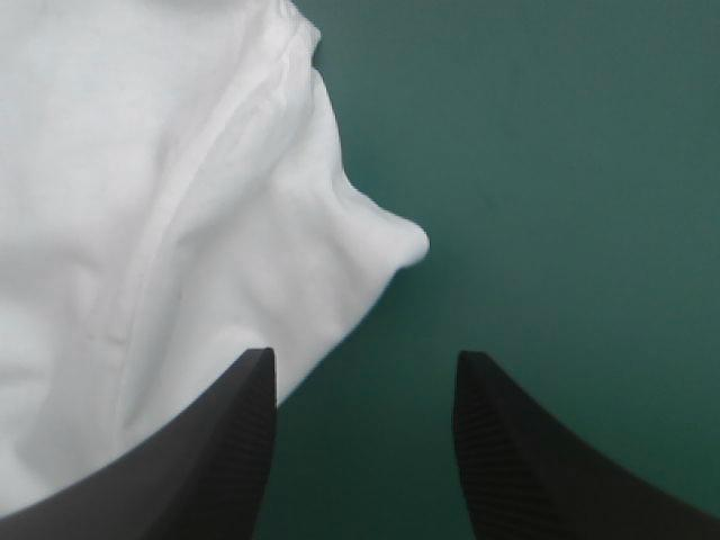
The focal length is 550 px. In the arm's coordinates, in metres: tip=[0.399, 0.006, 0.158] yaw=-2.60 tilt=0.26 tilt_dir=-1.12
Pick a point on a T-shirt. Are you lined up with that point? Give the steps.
T-shirt: pixel (169, 215)
Where the gripper would land: (356, 312)
Gap right in the image ≈ -0.064 m
Gap up in the image ≈ 0.033 m
Image right, in the arm's axes = (cos(yaw), sin(yaw)) = (cos(-2.60), sin(-2.60)) = (-0.857, -0.516)
Image up, in the arm's axes = (-sin(yaw), cos(yaw)) = (0.516, -0.857)
Move = gap right × image right + gap up × image up = -0.064 × (-0.857, -0.516) + 0.033 × (0.516, -0.857) = (0.072, 0.005) m
Goal = tip + move = (0.399, 0.006) + (0.072, 0.005) = (0.471, 0.011) m
Length of the move = √(0.072² + 0.005²) = 0.072 m
Lined up (within 0.02 m)? 0.072 ≥ 0.02, so no
